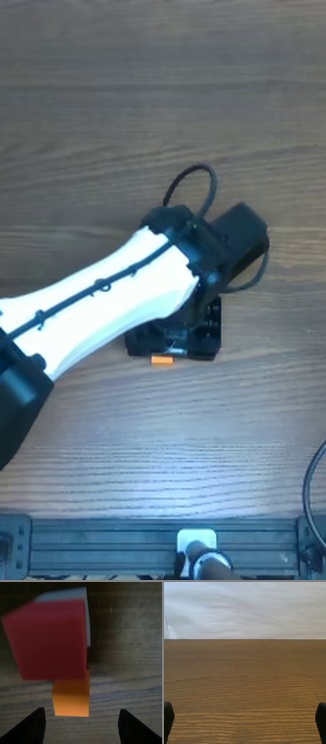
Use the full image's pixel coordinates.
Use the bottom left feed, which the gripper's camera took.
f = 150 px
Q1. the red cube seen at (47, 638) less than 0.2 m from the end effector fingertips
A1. Yes.

